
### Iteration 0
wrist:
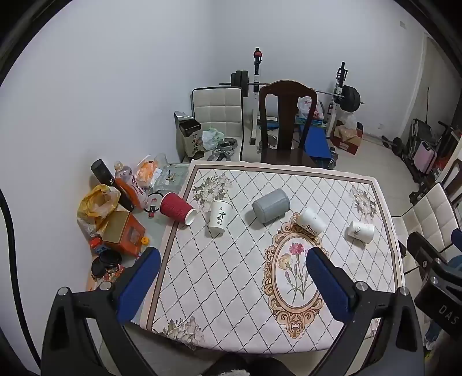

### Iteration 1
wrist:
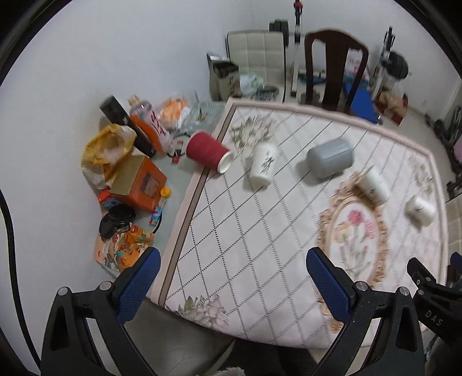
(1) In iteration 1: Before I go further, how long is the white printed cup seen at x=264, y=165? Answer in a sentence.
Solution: I'd put the white printed cup seen at x=264, y=165 at 106 mm.
